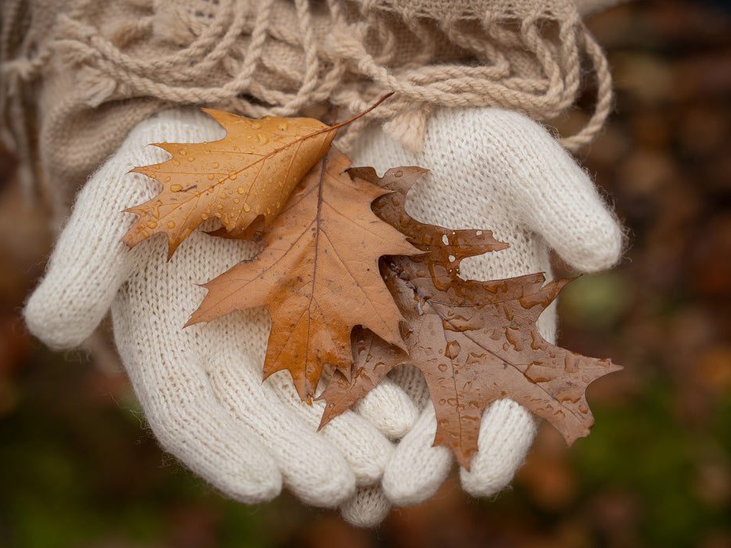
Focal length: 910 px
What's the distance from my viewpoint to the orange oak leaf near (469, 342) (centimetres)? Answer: 38
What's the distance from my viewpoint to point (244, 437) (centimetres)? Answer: 36
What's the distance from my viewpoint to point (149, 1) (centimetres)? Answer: 41
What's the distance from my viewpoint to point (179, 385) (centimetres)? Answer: 36
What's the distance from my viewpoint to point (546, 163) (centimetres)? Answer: 37
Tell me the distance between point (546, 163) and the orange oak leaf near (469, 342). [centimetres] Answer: 8
